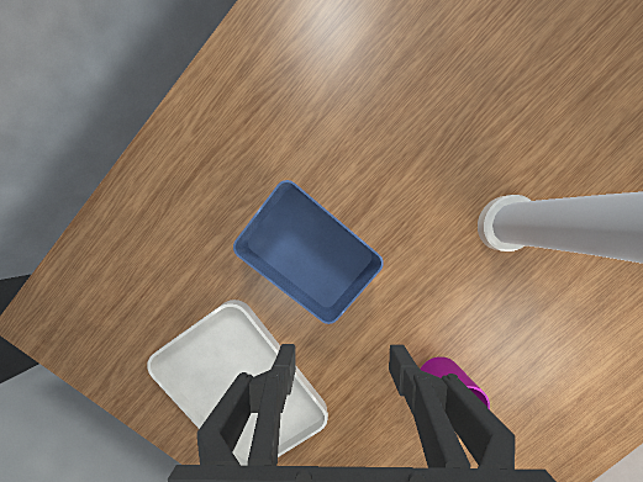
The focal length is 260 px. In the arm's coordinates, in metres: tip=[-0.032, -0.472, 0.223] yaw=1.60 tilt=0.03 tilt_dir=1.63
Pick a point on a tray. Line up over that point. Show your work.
Tray: at (219, 363)
Spot straight below the gripper: (327, 273)
Offset right in the picture ≈ -0.198 m
Offset up in the picture ≈ -0.162 m
Picture right, in the arm's axes = (cos(yaw), sin(yaw)) = (cos(1.60), sin(1.60)) = (-0.029, 1.000)
Picture up, in the arm's axes = (-sin(yaw), cos(yaw)) = (-1.000, -0.029)
Move = offset right × picture right + offset up × picture up = -0.198 × (-0.029, 1.000) + (-0.162) × (-1.000, -0.029) = (0.168, -0.193) m
Target = tip + move = (-0.032, -0.472) + (0.168, -0.193) = (0.136, -0.665) m
Length of the move = √(0.168² + (-0.193)²) = 0.256 m
Already lined up (within 0.02 m)? 0.256 ≥ 0.02, so no
